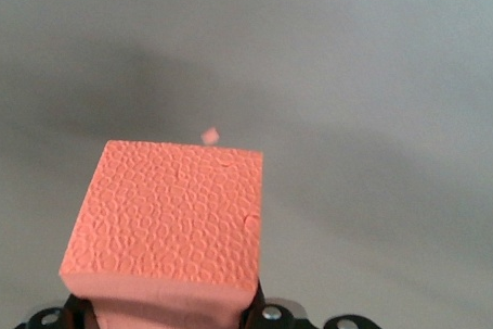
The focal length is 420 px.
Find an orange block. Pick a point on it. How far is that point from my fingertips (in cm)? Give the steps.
Where the fingertips would meet: at (172, 277), depth ≈ 16.4 cm
Orange block: at (161, 253), depth ≈ 13.0 cm
Forward = object depth - fingertip depth = 13.0 - 16.4 = -3.4 cm
Right of the fingertips ≈ -0.1 cm
Down from the fingertips ≈ -2.0 cm
Distance = √(forward² + right² + down²) = √((-3.4)² + (-0.1)² + (-2.0)²) = 3.9 cm
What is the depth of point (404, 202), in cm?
30.2
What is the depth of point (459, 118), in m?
0.271
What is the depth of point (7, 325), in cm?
46.7
